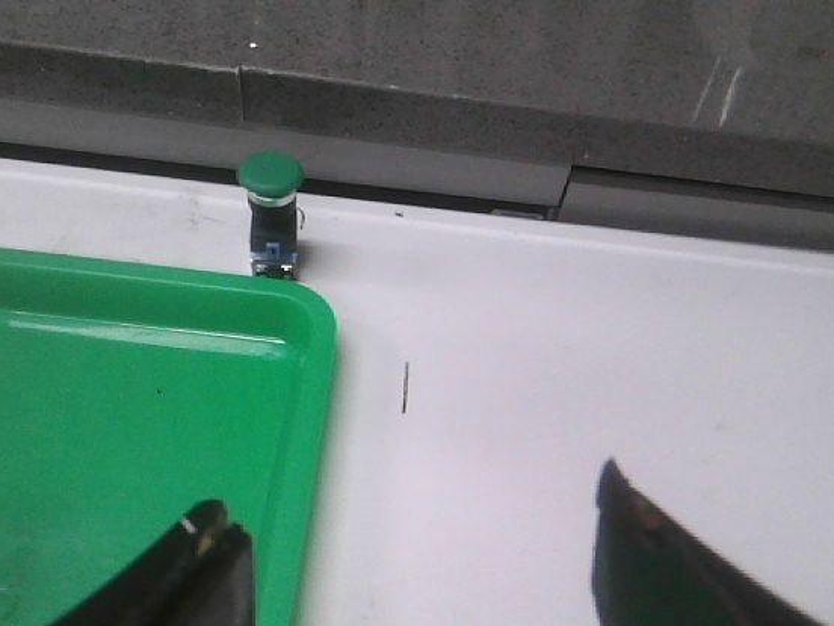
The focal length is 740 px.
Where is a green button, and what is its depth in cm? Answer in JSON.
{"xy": [272, 174], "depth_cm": 43.8}
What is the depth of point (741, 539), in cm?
39.9
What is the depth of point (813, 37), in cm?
59.0
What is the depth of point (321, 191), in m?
0.553
